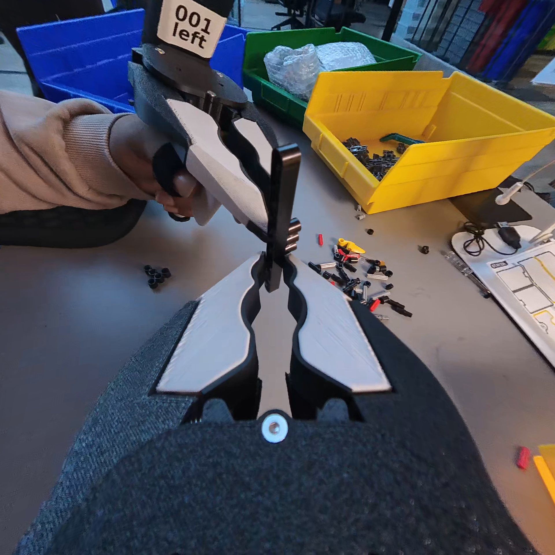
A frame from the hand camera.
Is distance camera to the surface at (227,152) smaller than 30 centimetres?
Yes
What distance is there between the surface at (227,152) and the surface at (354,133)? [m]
Approximately 0.389 metres
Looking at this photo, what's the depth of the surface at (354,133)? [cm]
Approximately 42.7 centimetres
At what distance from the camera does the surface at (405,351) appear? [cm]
Approximately 7.4 centimetres
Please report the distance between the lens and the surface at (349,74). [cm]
Approximately 35.1 centimetres
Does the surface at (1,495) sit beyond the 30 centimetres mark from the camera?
No
